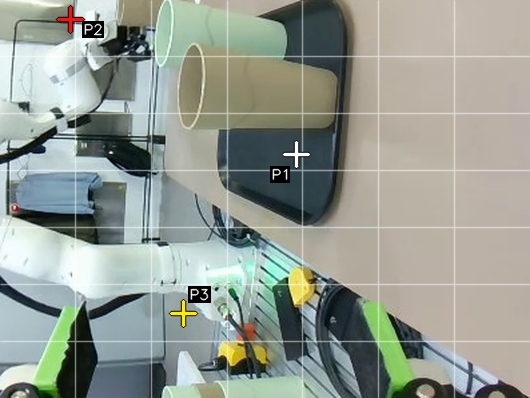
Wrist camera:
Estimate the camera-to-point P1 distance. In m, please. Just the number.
0.584
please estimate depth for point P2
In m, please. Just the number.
3.671
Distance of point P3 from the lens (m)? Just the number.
3.876
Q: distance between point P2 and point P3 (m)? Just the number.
2.676
